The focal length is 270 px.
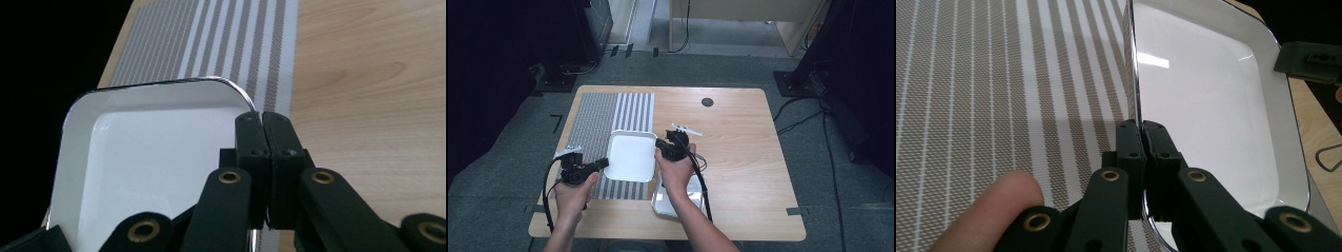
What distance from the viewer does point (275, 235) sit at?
0.650 feet

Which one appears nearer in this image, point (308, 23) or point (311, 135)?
point (311, 135)

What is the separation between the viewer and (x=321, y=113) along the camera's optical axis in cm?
21.5

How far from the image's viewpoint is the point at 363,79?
0.676 ft

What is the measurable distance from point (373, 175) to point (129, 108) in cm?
17.1

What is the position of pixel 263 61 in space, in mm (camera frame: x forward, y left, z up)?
(270, -42, 66)

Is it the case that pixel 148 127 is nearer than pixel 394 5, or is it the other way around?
pixel 148 127

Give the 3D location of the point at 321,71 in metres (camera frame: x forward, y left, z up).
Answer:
(0.230, -0.086, 0.048)

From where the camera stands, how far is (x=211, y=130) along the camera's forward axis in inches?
6.03

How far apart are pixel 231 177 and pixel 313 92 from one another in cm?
17.7

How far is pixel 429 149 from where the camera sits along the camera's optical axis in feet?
0.541

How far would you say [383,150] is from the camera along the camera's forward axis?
179 millimetres

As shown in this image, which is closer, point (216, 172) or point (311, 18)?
point (216, 172)

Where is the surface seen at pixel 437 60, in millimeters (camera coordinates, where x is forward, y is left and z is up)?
(181, -153, 47)

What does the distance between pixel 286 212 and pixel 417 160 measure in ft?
0.451

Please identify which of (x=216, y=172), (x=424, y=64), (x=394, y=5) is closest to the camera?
(x=216, y=172)

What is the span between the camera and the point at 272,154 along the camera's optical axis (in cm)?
7.9

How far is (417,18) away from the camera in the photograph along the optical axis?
0.201m

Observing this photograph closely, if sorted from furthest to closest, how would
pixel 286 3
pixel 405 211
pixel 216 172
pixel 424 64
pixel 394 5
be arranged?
pixel 286 3 → pixel 394 5 → pixel 424 64 → pixel 405 211 → pixel 216 172

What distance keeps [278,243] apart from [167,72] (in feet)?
0.817

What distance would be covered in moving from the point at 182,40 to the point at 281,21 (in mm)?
143

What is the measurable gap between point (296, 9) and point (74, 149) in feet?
0.789

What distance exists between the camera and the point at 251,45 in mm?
289
